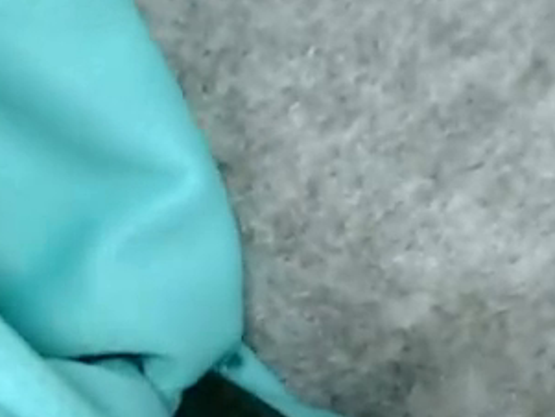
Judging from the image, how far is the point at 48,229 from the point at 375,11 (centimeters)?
It's about 5.0 centimeters.
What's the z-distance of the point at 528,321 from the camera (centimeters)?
Depth: 12.1 centimeters.
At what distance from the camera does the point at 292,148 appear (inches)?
4.5 inches, roughly.
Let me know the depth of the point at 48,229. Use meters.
I'd say 0.106 meters.
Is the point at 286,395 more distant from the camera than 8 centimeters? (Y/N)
Y
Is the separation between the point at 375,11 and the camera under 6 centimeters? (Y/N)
N
